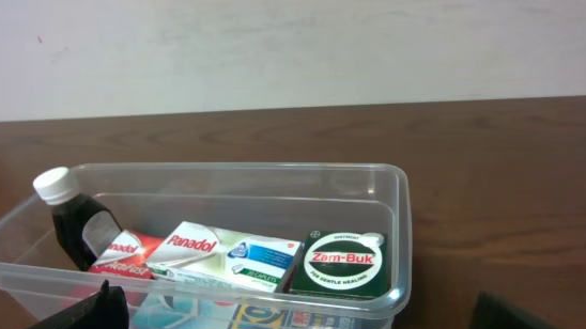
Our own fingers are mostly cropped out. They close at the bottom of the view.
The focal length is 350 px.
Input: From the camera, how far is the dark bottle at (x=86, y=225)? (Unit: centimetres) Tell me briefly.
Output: About 31.3cm from the camera.
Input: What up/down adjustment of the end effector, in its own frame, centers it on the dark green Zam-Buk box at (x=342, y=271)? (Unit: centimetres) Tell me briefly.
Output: It's 7.9cm down in the gripper's frame.
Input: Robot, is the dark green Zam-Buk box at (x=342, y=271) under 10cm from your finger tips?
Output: No
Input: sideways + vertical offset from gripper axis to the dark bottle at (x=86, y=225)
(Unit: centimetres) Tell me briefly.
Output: It's 19.4cm to the left and 8.8cm down.
